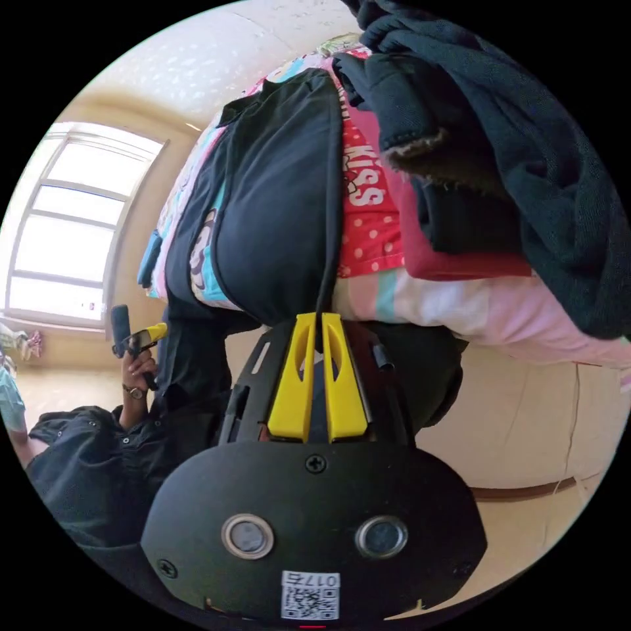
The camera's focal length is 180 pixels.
From where the picture was taken, the spot at column 441, row 242 is about 7.6 cm away.
From where the picture was taken, the spot at column 344, row 205 is about 16.3 cm away.
From where the picture was taken, the spot at column 269, row 386 is about 7.2 cm away.
From where the picture was taken, the spot at column 428, row 192 is about 6.1 cm away.
From where the picture was taken, the spot at column 381, row 207 is about 15.0 cm away.
